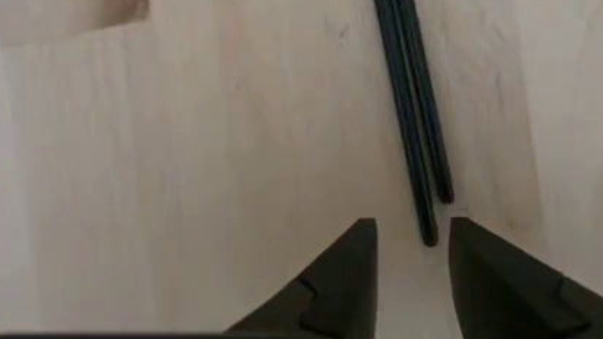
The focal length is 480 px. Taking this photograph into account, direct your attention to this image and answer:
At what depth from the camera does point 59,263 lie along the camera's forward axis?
15.5 cm

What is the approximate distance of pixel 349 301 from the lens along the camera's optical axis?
67 millimetres

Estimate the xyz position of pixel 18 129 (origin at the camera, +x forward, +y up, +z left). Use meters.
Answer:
(0.152, 0.012, 0.083)

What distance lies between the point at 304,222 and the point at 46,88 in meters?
0.085

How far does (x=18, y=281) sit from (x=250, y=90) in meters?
0.095

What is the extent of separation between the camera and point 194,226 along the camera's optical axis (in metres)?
0.142

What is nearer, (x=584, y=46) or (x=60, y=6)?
(x=584, y=46)

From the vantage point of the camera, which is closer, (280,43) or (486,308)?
(486,308)

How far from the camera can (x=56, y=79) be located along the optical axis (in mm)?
147

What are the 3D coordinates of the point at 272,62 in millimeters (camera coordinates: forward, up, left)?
(131, 29, 7)

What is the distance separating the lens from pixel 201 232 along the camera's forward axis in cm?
14.2

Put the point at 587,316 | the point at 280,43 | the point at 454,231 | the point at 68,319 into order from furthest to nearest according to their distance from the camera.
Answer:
the point at 68,319, the point at 280,43, the point at 454,231, the point at 587,316

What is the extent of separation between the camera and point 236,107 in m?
0.135

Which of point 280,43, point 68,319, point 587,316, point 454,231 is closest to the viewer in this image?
point 587,316

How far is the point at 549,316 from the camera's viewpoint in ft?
0.191

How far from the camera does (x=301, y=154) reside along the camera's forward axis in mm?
132

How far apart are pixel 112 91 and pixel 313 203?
0.215ft

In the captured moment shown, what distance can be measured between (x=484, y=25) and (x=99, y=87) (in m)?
0.108

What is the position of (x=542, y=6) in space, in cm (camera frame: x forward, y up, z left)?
(11.1, 4.1, -6.0)

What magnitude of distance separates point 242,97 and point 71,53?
0.053 m

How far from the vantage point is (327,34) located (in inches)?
4.95

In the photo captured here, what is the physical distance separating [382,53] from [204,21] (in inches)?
1.95

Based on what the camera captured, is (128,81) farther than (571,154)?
Yes
